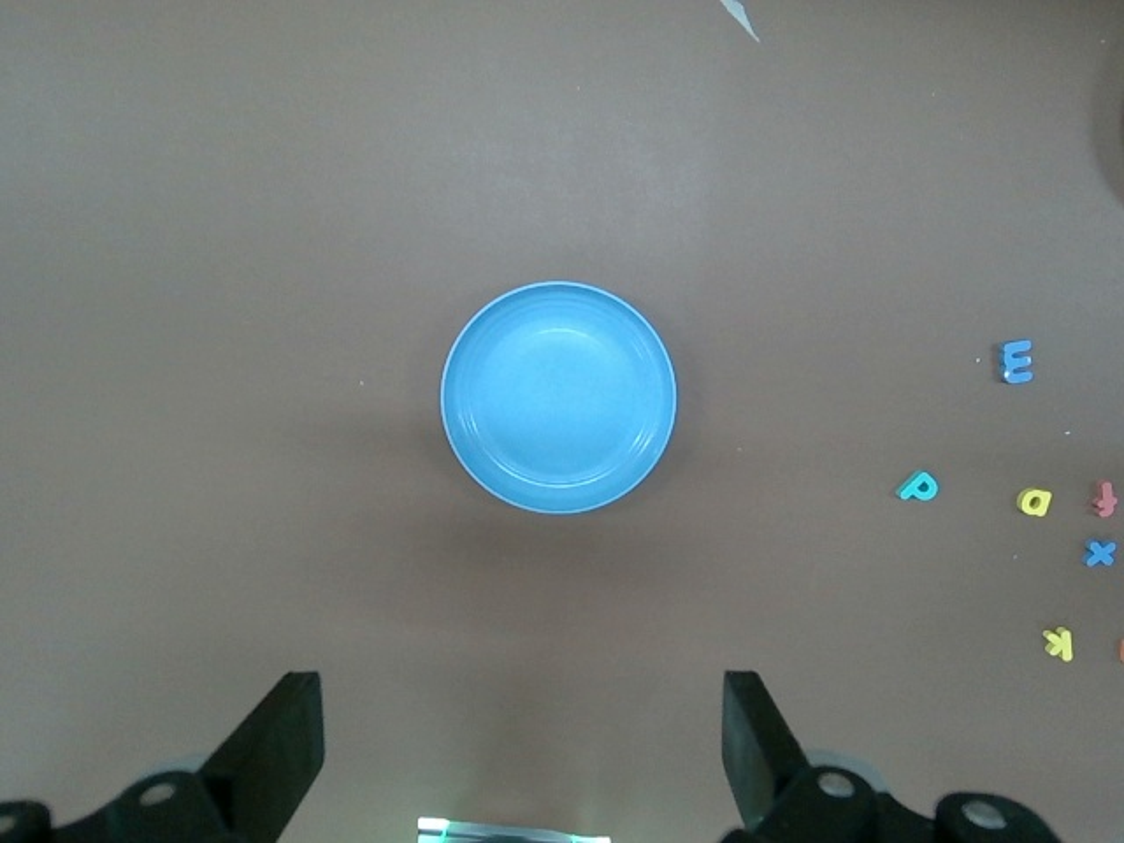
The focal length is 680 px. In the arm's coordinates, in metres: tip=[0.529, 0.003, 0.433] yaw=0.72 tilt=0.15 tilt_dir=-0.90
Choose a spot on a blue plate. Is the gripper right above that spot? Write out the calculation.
Blue plate: at (559, 378)
Going straight down, the gripper lands at: (558, 382)
Error right in the picture ≈ 0.000 m
Error up in the picture ≈ 0.004 m
Picture right, in the arm's axes = (cos(yaw), sin(yaw)) = (cos(0.72), sin(0.72)) = (0.752, 0.659)
Picture up, in the arm's axes = (-sin(yaw), cos(yaw)) = (-0.659, 0.752)
Move = error right · picture right + error up · picture up = 0.000 · (0.752, 0.659) + 0.004 · (-0.659, 0.752) = (-0.003, 0.003) m
Goal = tip + move = (0.529, 0.003) + (-0.003, 0.003) = (0.526, 0.006) m
Distance to move = √((-0.003)² + 0.003²) = 0.004 m
Lined up (within 0.02 m)? 0.004 < 0.02, so yes
